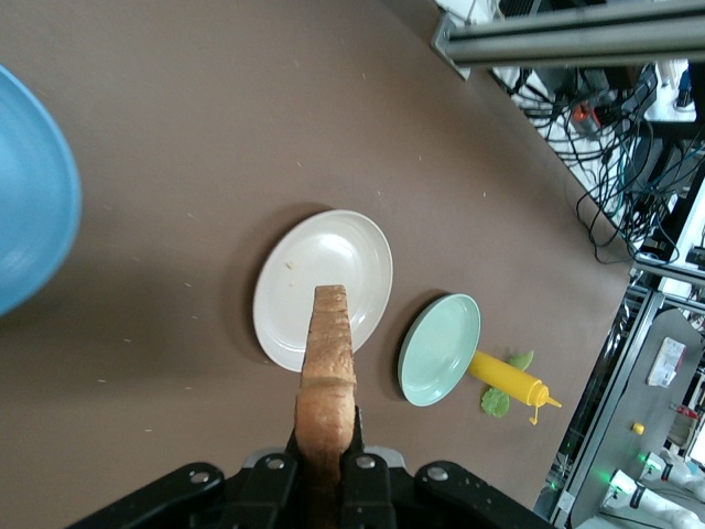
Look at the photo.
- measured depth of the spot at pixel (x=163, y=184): 36.6 centimeters.
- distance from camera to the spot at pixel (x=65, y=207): 30.4 centimeters.
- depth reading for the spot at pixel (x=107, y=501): 41.7 centimeters.
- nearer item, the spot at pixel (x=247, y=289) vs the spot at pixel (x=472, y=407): The spot at pixel (x=247, y=289).
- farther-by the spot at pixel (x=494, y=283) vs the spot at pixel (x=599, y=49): 39.5 centimeters.
